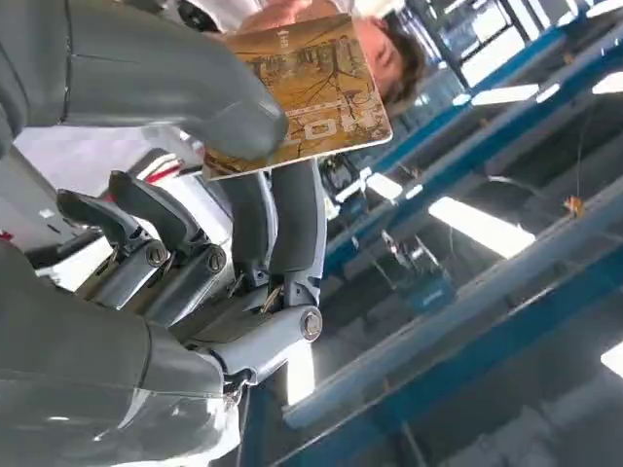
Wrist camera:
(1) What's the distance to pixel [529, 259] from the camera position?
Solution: ~7.6 feet.
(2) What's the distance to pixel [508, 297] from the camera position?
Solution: ~7.6 feet.
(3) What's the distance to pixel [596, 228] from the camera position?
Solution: ~7.5 feet.
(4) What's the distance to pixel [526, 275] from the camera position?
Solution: ~7.7 feet.
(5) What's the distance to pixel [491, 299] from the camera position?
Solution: ~7.8 feet.
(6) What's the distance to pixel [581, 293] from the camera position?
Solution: ~7.0 feet.
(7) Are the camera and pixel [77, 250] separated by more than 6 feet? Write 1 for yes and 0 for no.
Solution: 0
